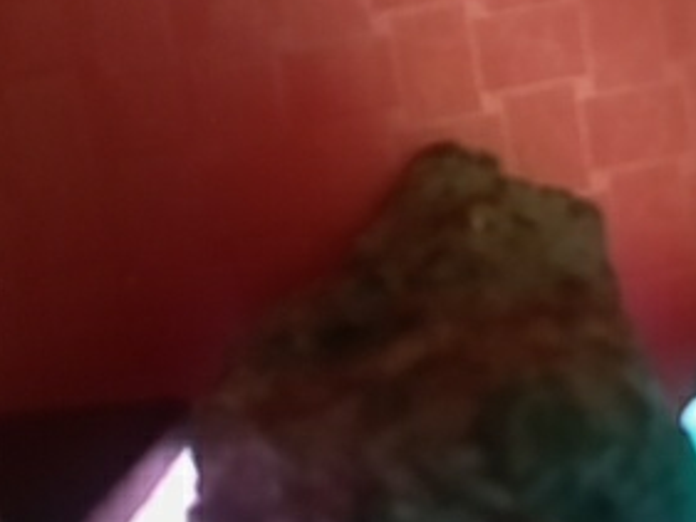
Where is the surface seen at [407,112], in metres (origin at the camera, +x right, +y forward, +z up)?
(0.005, 0.070, 0.013)

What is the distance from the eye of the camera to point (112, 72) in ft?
0.231

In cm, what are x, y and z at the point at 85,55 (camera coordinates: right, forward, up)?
(-2.2, 7.0, 1.7)

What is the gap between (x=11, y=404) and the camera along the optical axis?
0.075 metres

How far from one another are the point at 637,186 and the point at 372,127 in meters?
0.024

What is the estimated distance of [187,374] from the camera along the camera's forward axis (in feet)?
0.243

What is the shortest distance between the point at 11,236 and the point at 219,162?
19 mm

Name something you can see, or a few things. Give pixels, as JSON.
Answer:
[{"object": "rock", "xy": [452, 456]}]

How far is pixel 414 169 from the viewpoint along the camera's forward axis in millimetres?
69

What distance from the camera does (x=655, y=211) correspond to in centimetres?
7.1

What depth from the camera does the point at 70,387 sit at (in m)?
0.075

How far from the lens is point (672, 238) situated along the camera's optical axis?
7.2cm

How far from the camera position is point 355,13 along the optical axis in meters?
0.069

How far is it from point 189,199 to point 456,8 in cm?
2.8

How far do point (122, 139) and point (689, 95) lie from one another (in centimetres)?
5.0
